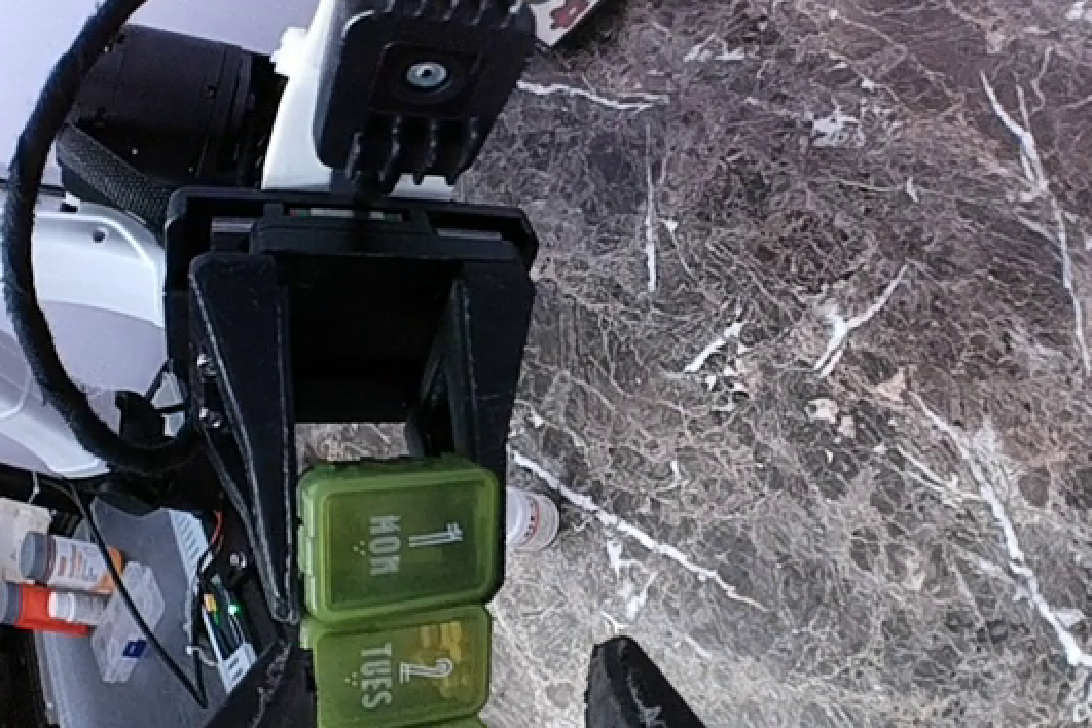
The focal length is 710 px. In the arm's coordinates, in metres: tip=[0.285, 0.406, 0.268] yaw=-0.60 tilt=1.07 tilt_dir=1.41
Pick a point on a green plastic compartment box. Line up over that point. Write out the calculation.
Green plastic compartment box: at (414, 671)
Going straight down, the gripper lands at: (800, 628)
Error right in the picture ≈ -0.034 m
Error up in the picture ≈ -0.002 m
Picture right, in the arm's axes = (cos(yaw), sin(yaw)) = (cos(-0.60), sin(-0.60)) = (0.825, -0.565)
Picture up, in the arm's axes = (-sin(yaw), cos(yaw)) = (0.565, 0.825)
Move = error right · picture right + error up · picture up = -0.034 · (0.825, -0.565) + (-0.002) · (0.565, 0.825) = (-0.029, 0.018) m
Target = tip + move = (0.285, 0.406) + (-0.029, 0.018) = (0.256, 0.424) m
Distance to move = √((-0.029)² + 0.018²) = 0.034 m
Lined up already (within 0.02 m)? 0.034 ≥ 0.02, so no
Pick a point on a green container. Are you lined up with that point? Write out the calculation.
Green container: at (399, 533)
Going straight down, the gripper lands at: (800, 628)
Error right in the picture ≈ -0.026 m
Error up in the picture ≈ 0.026 m
Picture right, in the arm's axes = (cos(yaw), sin(yaw)) = (cos(-0.60), sin(-0.60)) = (0.825, -0.565)
Picture up, in the arm's axes = (-sin(yaw), cos(yaw)) = (0.565, 0.825)
Move = error right · picture right + error up · picture up = -0.026 · (0.825, -0.565) + 0.026 · (0.565, 0.825) = (-0.007, 0.036) m
Target = tip + move = (0.285, 0.406) + (-0.007, 0.036) = (0.278, 0.442) m
Distance to move = √((-0.007)² + 0.036²) = 0.037 m
Lined up (within 0.02 m)? 0.037 ≥ 0.02, so no
